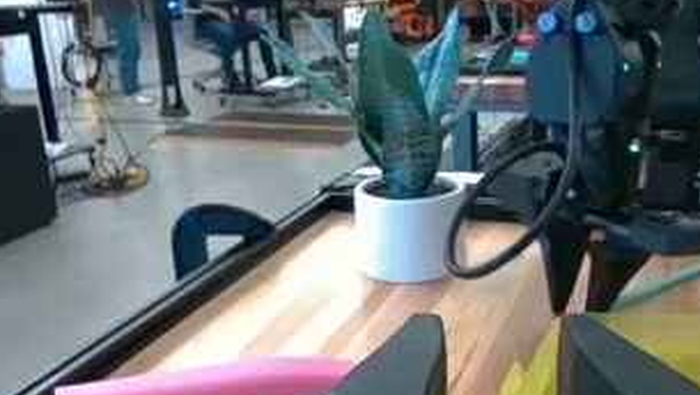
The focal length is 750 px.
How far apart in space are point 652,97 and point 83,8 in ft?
13.362

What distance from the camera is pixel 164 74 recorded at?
481.1cm

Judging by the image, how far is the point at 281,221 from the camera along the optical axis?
2.496 feet

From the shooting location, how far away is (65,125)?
177.77 inches

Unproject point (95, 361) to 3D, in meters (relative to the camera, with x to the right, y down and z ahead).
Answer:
(-0.167, 0.110, 0.514)

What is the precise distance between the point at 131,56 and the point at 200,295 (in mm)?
4292

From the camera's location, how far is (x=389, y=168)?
625 mm

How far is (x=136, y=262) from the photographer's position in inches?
118.23

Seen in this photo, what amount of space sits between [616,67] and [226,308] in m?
0.354

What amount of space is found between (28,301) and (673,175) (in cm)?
264.4

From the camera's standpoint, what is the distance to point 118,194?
397.5 centimetres

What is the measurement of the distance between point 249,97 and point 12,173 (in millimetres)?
2271

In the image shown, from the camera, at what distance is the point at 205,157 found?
458.6cm

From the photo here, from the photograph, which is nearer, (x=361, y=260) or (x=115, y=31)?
(x=361, y=260)

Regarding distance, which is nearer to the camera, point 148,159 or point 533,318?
point 533,318

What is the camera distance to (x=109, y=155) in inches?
171.22

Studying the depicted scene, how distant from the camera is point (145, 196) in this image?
3.887 m

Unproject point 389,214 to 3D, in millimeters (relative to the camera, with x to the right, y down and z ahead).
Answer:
(34, 15, 618)

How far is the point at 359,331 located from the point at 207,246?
0.761ft

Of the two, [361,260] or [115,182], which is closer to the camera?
[361,260]

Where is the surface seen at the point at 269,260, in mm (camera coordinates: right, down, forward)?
(-72, 59, 702)

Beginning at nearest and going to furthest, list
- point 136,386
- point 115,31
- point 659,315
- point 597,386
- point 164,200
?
point 597,386 < point 136,386 < point 659,315 < point 164,200 < point 115,31

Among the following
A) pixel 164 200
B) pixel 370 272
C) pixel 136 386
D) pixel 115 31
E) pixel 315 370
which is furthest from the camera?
pixel 115 31
